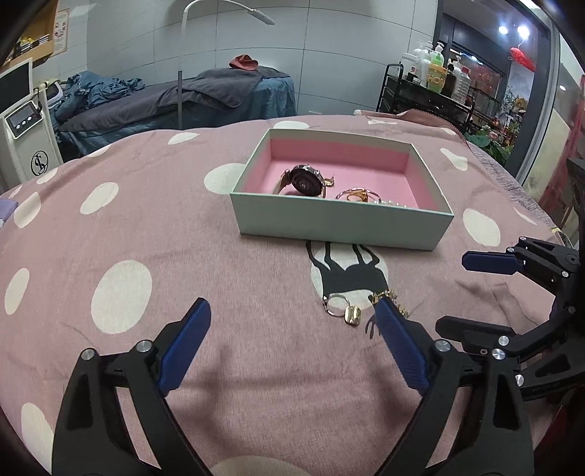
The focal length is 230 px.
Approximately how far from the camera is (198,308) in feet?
0.314

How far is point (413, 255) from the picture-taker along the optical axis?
0.194m

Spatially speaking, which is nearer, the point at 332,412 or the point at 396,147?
the point at 332,412

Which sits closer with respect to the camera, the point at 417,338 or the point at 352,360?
the point at 417,338

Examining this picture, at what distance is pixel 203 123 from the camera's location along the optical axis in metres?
0.724

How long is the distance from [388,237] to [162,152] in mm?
356

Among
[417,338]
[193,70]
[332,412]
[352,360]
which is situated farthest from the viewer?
[193,70]

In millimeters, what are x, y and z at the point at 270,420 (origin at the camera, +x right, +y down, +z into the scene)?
(-12, 107, 97)

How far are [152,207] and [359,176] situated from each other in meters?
0.262

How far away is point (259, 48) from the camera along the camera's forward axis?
1019 mm

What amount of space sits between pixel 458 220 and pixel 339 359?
22.4 centimetres

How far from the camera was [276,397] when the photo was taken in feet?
0.362

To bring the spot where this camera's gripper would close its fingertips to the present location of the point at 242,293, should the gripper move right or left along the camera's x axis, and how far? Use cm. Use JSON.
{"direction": "left", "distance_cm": 3.7}

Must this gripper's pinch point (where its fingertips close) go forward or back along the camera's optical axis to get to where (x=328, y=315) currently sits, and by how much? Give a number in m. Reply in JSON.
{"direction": "forward", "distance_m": 0.027}

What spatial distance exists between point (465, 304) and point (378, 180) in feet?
0.624

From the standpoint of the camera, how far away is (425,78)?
628mm

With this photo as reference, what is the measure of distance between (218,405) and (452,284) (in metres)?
0.213

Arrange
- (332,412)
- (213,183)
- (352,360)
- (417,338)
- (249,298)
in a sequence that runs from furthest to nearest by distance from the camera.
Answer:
(213,183) → (249,298) → (352,360) → (332,412) → (417,338)

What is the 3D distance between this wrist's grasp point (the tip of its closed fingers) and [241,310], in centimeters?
4.7

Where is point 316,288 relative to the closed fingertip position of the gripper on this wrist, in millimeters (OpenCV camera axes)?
(20, 6, 43)

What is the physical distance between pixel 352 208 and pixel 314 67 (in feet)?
4.353

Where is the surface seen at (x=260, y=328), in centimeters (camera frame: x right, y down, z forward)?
(-2.2, 6.3, 14.5)

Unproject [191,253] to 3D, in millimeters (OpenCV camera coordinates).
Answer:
(-88, 15, 184)

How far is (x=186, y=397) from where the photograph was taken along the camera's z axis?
101 millimetres

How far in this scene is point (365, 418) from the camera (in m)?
0.098

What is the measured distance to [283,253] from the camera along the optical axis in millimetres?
198

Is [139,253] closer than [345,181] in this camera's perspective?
Yes
